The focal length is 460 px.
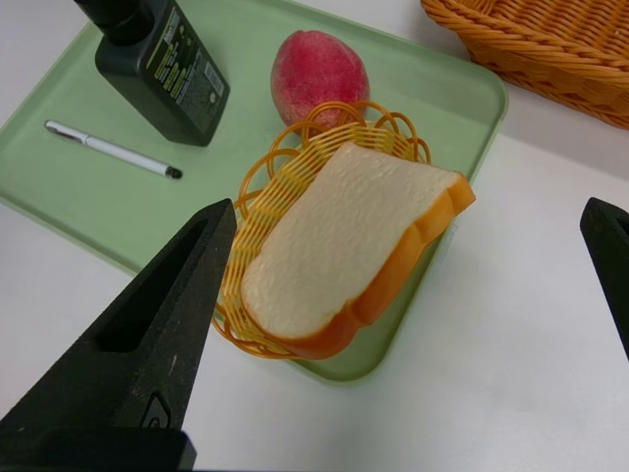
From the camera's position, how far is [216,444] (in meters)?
0.31

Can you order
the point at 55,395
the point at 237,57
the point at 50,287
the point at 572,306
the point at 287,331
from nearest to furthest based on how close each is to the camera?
the point at 55,395 → the point at 287,331 → the point at 572,306 → the point at 50,287 → the point at 237,57

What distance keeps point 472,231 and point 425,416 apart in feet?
0.43

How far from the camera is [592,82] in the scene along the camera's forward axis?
0.28 m

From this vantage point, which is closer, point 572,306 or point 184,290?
point 184,290

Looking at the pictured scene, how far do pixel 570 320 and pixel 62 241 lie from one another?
38.7cm

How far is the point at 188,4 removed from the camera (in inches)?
17.38

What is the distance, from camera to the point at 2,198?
0.40 m

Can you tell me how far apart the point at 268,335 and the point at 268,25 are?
0.29 m

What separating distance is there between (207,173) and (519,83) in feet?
0.85

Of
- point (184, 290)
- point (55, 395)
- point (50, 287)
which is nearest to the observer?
point (55, 395)

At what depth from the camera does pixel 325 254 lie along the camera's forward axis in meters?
0.26

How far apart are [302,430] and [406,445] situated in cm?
6.8

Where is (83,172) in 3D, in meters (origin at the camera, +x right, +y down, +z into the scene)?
(-0.191, -0.053, 0.403)

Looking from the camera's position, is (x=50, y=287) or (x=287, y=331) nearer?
(x=287, y=331)

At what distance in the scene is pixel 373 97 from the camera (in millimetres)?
369

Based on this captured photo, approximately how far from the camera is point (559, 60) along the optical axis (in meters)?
0.26

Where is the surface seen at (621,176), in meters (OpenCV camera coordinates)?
(0.226, -0.044, 0.309)

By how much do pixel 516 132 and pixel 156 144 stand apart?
294 mm

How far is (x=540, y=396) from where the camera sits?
0.28m

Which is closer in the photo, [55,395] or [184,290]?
[55,395]

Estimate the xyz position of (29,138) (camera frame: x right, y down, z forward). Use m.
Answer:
(-0.246, -0.085, 0.425)

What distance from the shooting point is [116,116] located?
1.359 feet
